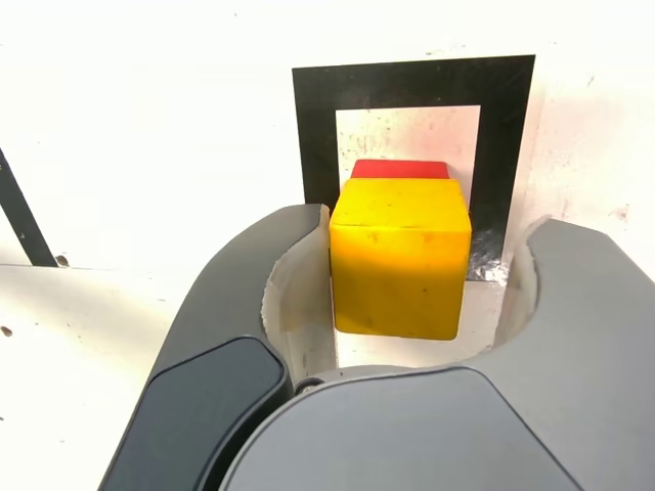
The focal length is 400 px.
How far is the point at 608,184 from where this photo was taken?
0.17 metres

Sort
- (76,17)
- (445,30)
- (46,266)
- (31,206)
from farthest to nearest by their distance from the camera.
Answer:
(46,266) > (31,206) > (76,17) > (445,30)

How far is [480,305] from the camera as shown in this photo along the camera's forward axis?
0.21 meters

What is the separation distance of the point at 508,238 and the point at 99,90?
211mm

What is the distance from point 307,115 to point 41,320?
0.25 metres

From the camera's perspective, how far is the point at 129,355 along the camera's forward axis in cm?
28.9

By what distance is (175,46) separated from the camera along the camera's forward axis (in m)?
0.18

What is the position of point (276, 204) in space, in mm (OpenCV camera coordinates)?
(-24, -22, 206)

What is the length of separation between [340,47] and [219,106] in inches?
2.44

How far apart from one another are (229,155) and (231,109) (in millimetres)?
23

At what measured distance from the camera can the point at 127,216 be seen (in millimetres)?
227

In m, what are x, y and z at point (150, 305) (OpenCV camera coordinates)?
(-0.113, 0.039, 0.259)

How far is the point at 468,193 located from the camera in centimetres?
18.5

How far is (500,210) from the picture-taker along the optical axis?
0.610 ft

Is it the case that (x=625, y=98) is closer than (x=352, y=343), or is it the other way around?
(x=625, y=98)

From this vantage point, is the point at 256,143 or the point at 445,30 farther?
the point at 256,143

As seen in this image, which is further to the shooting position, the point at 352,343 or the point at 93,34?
the point at 352,343

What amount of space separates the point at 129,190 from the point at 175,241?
3.7 centimetres

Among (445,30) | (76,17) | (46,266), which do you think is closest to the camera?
(445,30)

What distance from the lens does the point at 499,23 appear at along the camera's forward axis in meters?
0.15

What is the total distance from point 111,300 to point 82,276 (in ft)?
0.08

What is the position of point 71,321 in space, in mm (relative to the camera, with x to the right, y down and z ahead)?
(-181, 54, 282)

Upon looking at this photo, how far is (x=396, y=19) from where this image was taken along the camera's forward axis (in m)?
0.16
